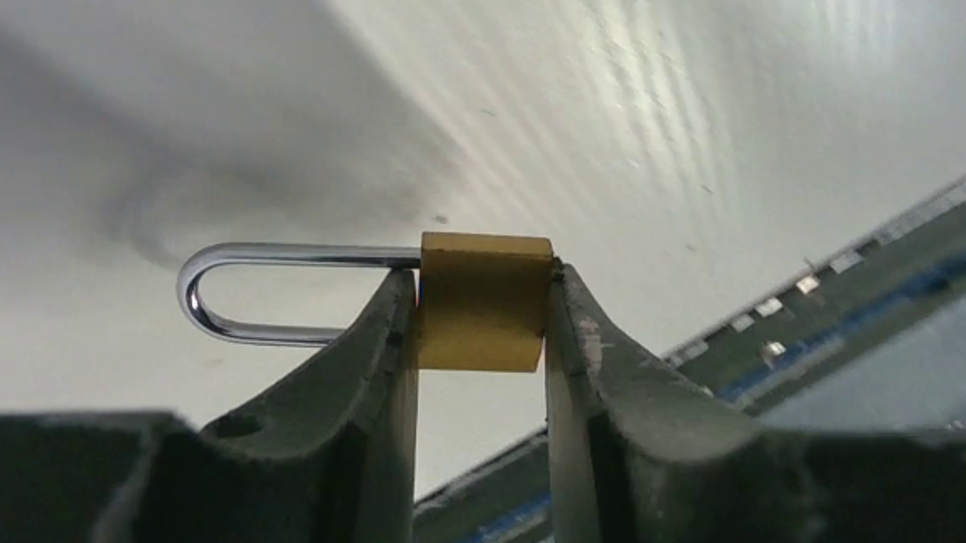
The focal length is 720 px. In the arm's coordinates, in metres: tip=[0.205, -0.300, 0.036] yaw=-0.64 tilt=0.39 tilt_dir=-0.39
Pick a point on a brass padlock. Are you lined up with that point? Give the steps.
Brass padlock: pixel (485, 274)
Going straight down, the gripper lands at: (484, 276)
Gap right in the picture ≈ -0.002 m
Gap up in the picture ≈ 0.009 m
Picture right, in the arm's axes = (cos(yaw), sin(yaw)) = (cos(-0.64), sin(-0.64)) = (0.802, -0.597)
Picture up, in the arm's axes = (-sin(yaw), cos(yaw)) = (0.597, 0.802)
Move = gap right × picture right + gap up × picture up = -0.002 × (0.802, -0.597) + 0.009 × (0.597, 0.802) = (0.004, 0.008) m
Target = tip + move = (0.205, -0.300) + (0.004, 0.008) = (0.209, -0.292) m
Length of the move = √(0.004² + 0.008²) = 0.009 m
Lined up (within 0.02 m)? 0.009 < 0.02, so yes
